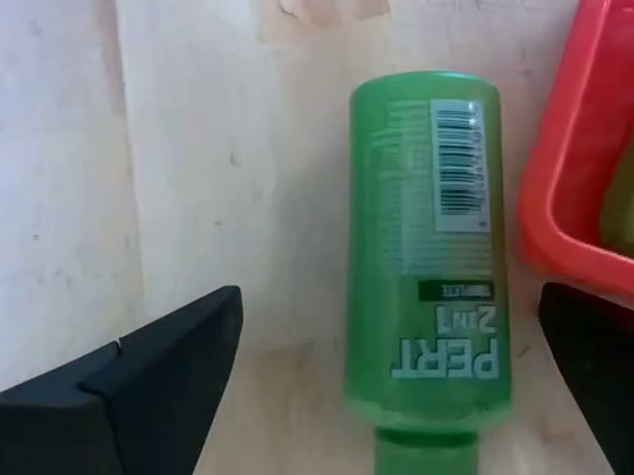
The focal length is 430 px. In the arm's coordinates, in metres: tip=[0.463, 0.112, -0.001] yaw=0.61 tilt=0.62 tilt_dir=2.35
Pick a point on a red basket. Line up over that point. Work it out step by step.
Red basket: pixel (597, 198)
Spot straight below the gripper: (402, 309)
Error right in the picture ≈ 0.052 m
Error up in the picture ≈ 0.029 m
Picture right, in the arm's axes = (cos(yaw), sin(yaw)) = (cos(0.61), sin(0.61)) = (0.820, 0.573)
Picture up, in the arm's axes = (-sin(yaw), cos(yaw)) = (-0.573, 0.820)
Move = error right × picture right + error up × picture up = 0.052 × (0.820, 0.573) + 0.029 × (-0.573, 0.820) = (0.026, 0.054) m
Target = tip + move = (0.463, 0.112) + (0.026, 0.054) = (0.489, 0.166) m
Distance to move = √(0.026² + 0.054²) = 0.060 m
Already lined up (within 0.02 m)? 0.060 ≥ 0.02, so no
